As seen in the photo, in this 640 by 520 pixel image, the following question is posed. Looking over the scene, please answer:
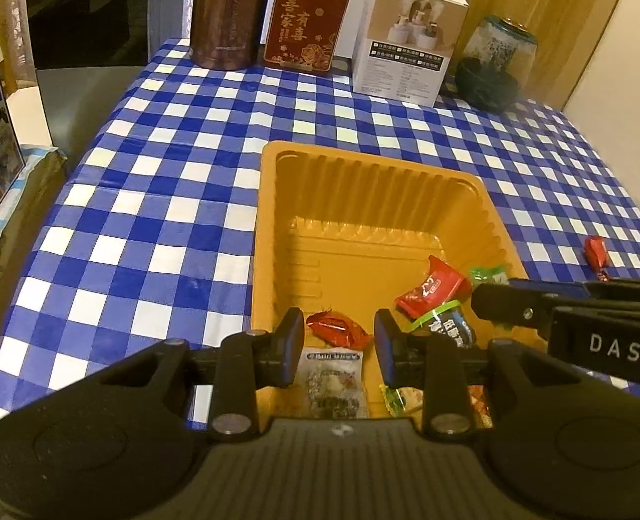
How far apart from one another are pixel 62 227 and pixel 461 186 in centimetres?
37.5

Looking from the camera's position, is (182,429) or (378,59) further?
(378,59)

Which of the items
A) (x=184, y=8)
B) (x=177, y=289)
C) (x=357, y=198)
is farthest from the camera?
(x=184, y=8)

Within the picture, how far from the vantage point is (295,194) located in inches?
12.75

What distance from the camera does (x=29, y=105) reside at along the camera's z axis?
2.169 ft

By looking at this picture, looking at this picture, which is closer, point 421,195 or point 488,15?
point 421,195

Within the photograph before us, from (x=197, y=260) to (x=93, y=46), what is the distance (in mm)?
632

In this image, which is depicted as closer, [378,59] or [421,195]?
[421,195]

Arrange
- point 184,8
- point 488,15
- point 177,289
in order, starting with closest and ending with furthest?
point 177,289 < point 488,15 < point 184,8

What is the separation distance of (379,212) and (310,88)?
264 millimetres

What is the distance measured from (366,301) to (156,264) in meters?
0.173

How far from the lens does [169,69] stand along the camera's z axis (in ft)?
1.525

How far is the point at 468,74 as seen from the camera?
21.42 inches

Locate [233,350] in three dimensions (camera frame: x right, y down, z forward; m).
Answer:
(-0.022, 0.024, 0.094)

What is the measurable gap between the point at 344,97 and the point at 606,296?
45.2cm

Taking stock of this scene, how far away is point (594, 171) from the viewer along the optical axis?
0.542 metres

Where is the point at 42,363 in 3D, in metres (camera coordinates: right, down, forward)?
(-0.199, 0.079, 0.206)

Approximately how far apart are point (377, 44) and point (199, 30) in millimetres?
259

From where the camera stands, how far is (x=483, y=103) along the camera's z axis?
559mm

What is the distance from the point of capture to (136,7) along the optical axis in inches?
20.77

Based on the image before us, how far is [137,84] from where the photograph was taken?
0.427m

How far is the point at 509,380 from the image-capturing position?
0.072m

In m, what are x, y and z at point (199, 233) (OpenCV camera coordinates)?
(-0.103, -0.021, 0.307)
